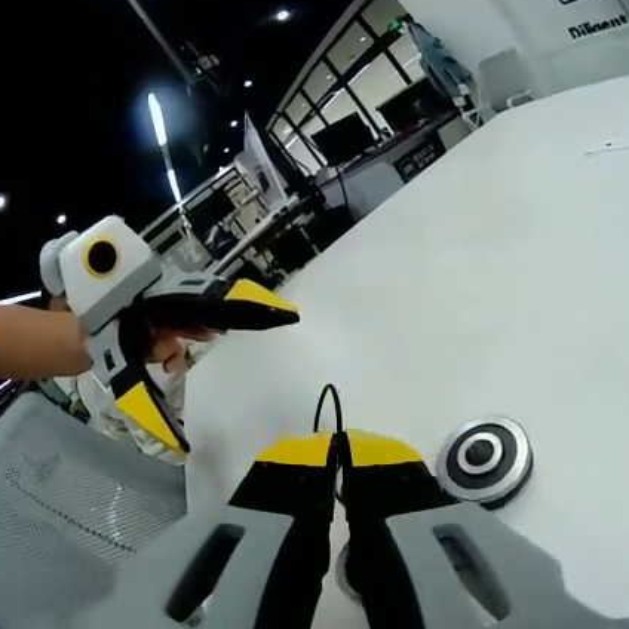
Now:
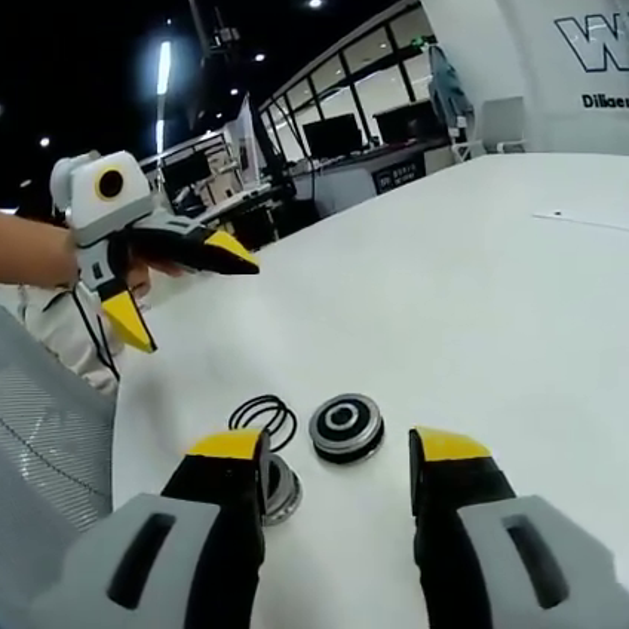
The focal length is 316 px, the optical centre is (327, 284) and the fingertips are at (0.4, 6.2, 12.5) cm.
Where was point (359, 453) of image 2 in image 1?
[508, 496]
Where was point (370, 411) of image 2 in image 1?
[515, 439]
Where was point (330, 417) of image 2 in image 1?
[463, 455]
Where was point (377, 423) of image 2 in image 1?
[527, 454]
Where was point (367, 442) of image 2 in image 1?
[517, 483]
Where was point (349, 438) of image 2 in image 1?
[494, 483]
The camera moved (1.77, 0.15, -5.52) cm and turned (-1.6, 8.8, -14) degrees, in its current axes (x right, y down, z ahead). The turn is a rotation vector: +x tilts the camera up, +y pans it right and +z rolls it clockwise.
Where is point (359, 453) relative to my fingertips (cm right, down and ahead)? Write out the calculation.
Match in image 1: (508, 496)
Lens distortion: too large to triangulate
Depth by eye ≈ 15.3 cm
Right of the camera ≈ 1.7 cm
Down from the camera ≈ 9.1 cm
Offset = (right, down, depth) − fingertips = (1.7, 9.1, 15.3) − (0.4, 6.2, 12.5) = (1.3, 2.9, 2.8) cm
Between the fingers? no
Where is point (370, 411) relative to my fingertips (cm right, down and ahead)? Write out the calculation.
Match in image 1: (515, 439)
Lens distortion: too large to triangulate
Depth by eye ≈ 16.7 cm
Right of the camera ≈ 2.4 cm
Down from the camera ≈ 7.2 cm
Offset = (right, down, depth) − fingertips = (2.4, 7.2, 16.7) − (0.4, 6.2, 12.5) = (2.0, 1.0, 4.2) cm
Between the fingers? no
